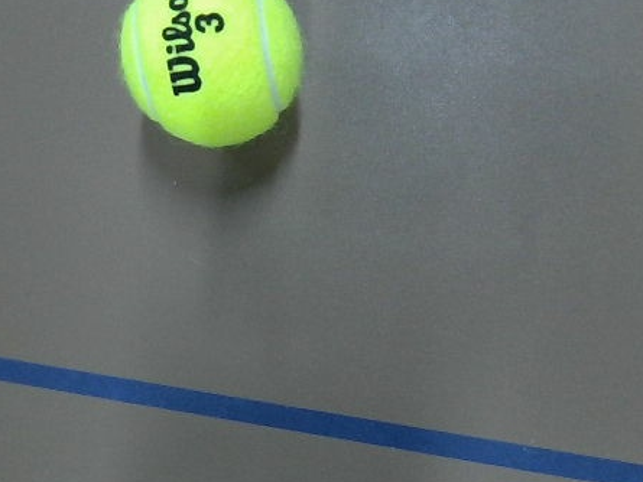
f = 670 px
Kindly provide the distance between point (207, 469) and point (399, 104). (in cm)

18 cm

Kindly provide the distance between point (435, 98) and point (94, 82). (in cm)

15 cm

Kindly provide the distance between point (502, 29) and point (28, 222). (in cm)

22 cm

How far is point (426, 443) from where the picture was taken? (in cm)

27 cm

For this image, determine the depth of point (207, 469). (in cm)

28 cm

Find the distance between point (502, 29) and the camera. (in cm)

29 cm

